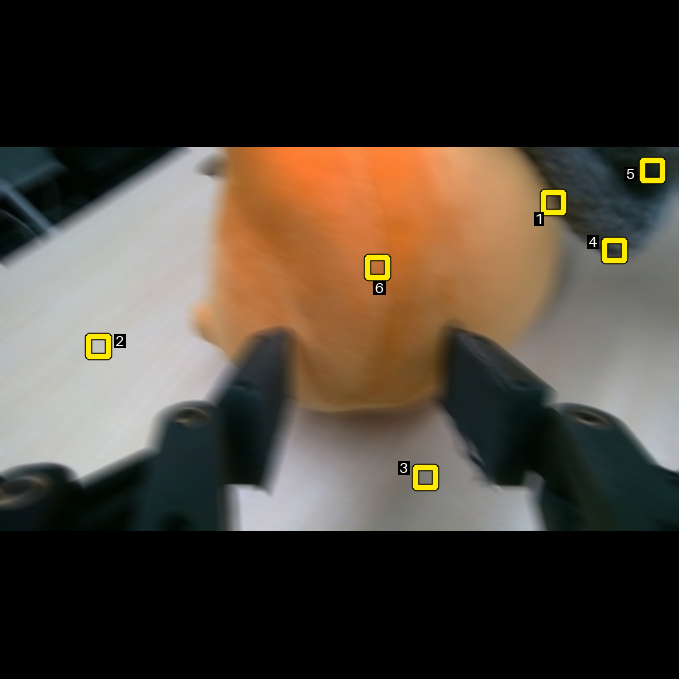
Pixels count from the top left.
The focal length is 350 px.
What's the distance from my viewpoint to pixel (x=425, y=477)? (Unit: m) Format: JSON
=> {"value_m": 0.145}
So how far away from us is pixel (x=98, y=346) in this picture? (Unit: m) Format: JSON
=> {"value_m": 0.226}
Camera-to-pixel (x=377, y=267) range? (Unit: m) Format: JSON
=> {"value_m": 0.105}
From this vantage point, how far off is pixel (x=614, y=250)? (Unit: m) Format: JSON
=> {"value_m": 0.135}
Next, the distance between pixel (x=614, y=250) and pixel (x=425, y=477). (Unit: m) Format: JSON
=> {"value_m": 0.117}
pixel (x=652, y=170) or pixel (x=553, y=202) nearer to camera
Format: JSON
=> {"value": "pixel (x=652, y=170)"}
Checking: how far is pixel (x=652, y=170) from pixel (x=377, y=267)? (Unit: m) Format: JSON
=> {"value_m": 0.100}
